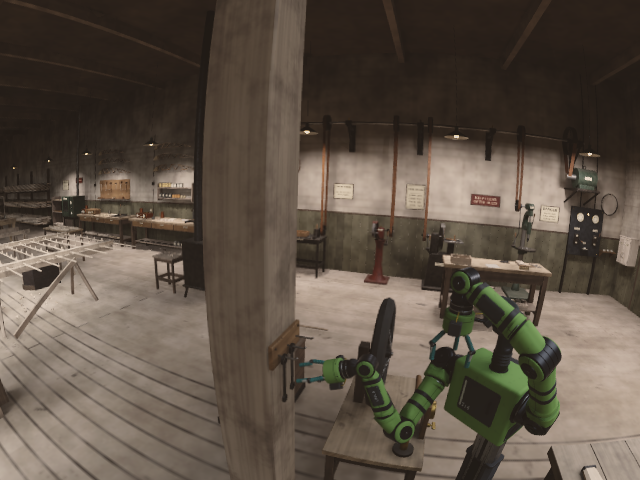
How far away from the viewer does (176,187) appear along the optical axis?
8.019 m

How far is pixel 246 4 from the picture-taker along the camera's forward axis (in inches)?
32.83

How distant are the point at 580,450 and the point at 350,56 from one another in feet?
23.892

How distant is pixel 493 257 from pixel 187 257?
18.908 feet

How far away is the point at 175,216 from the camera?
835.7 centimetres

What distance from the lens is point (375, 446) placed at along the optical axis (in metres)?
1.554

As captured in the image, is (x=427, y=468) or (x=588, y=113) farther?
(x=588, y=113)

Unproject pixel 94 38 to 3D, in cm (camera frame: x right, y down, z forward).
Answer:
(-428.7, -383.1, 439.2)

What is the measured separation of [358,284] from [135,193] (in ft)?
23.410

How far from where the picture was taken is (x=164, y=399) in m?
2.529

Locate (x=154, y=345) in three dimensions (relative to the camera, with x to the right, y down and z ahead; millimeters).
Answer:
(-1979, 1261, 3459)

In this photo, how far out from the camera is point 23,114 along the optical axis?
8.093 m

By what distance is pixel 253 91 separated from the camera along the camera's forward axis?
2.870 ft

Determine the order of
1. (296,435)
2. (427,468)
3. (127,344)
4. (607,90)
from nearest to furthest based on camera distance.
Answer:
(427,468)
(296,435)
(127,344)
(607,90)

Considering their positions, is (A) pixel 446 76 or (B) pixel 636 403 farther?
(A) pixel 446 76

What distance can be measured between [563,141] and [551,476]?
6.383 m

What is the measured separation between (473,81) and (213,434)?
7061 millimetres

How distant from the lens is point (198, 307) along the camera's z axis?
186.17 inches

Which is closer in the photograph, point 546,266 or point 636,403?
point 636,403

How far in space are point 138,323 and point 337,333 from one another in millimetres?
2733

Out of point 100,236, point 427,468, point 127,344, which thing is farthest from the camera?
point 100,236

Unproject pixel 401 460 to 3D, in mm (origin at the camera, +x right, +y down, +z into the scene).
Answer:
(431, 1166, 1435)

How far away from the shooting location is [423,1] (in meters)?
3.785
